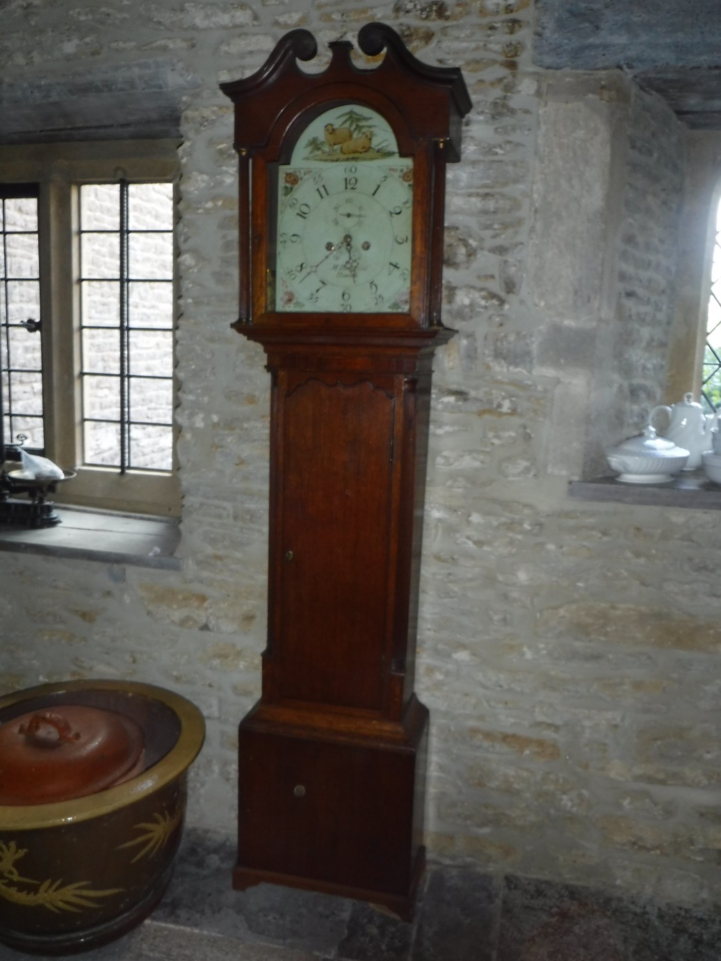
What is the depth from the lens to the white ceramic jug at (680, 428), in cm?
253.3
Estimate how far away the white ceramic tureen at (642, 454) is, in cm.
232.8
